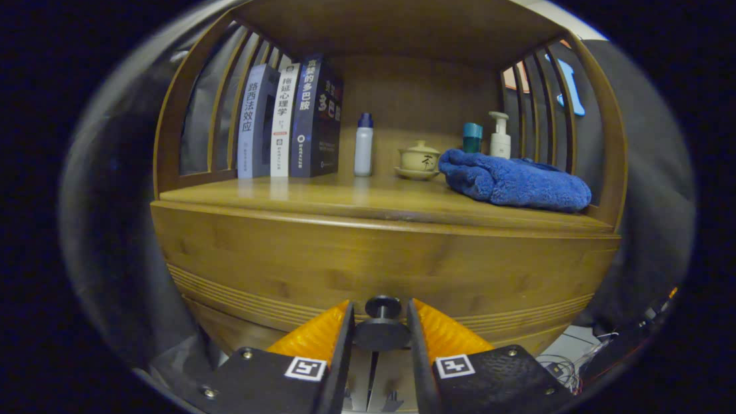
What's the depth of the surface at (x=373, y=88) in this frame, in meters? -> 0.450 meters.
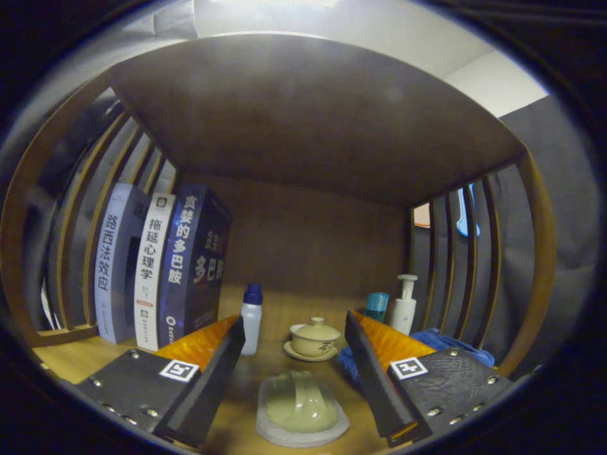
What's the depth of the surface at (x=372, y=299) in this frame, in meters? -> 0.331 meters.
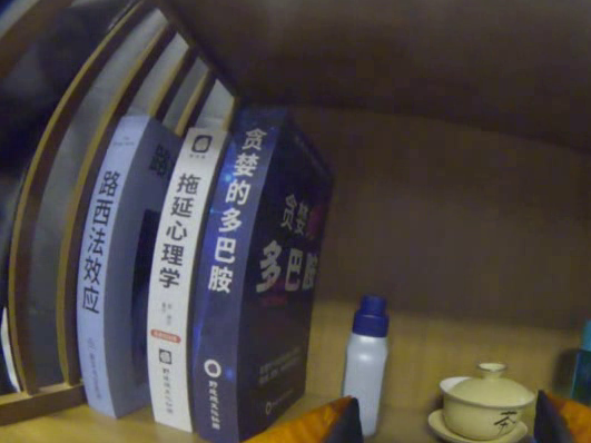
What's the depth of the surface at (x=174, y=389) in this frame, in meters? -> 0.230 meters.
